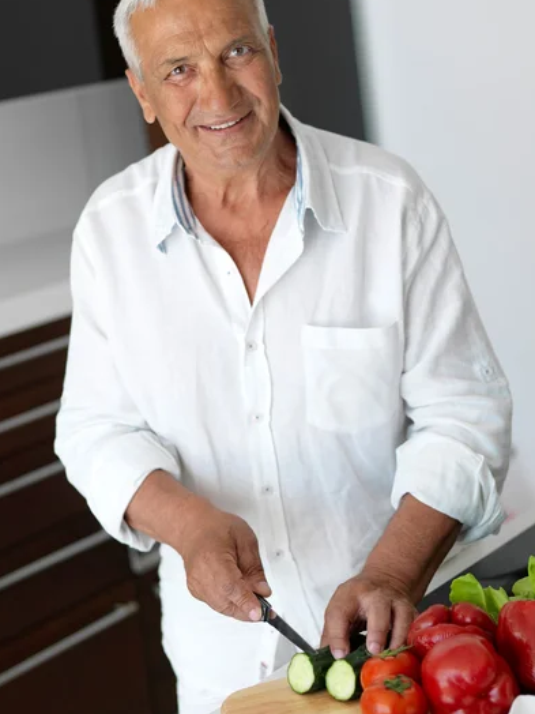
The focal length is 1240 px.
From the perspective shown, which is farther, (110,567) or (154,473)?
(110,567)

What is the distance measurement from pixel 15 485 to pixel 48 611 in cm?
29

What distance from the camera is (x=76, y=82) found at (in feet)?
9.58

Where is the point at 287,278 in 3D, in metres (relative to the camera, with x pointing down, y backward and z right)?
(-0.10, -1.57, 0.03)

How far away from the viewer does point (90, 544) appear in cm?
267

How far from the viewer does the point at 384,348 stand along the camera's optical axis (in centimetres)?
154

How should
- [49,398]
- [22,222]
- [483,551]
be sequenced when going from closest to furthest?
[483,551] → [49,398] → [22,222]

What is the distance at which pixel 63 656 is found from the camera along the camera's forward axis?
263 cm

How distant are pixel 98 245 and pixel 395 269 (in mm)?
394

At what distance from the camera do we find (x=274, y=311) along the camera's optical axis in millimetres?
1564

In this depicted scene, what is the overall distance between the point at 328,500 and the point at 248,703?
507 millimetres

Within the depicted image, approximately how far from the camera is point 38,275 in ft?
8.92

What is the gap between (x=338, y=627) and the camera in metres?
1.23

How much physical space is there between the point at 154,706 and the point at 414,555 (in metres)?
1.55

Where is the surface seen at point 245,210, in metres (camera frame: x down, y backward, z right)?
(-0.19, -1.62, -0.03)

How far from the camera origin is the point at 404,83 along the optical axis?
10.7 ft

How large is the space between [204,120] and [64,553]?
1406 millimetres

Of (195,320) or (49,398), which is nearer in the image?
(195,320)

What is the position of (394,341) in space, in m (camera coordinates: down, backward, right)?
(-0.02, -1.54, 0.16)

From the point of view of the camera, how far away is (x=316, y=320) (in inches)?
61.6

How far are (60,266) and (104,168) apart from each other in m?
0.54

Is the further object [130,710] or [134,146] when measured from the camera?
[134,146]

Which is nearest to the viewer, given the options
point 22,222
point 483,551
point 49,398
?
point 483,551
